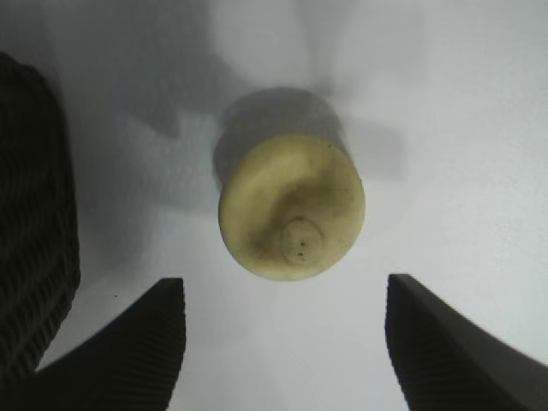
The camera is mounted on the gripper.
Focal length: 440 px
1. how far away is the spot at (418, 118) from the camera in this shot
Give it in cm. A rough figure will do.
Approximately 18 centimetres.
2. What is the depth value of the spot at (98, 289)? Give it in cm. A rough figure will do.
It's roughly 23 centimetres from the lens.
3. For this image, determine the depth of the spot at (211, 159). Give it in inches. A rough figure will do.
Around 8 inches.
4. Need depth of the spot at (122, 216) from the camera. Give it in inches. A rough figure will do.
I'd estimate 8 inches.
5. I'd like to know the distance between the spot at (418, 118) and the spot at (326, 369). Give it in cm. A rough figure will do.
Approximately 13 centimetres.
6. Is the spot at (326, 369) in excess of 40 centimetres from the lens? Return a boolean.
False
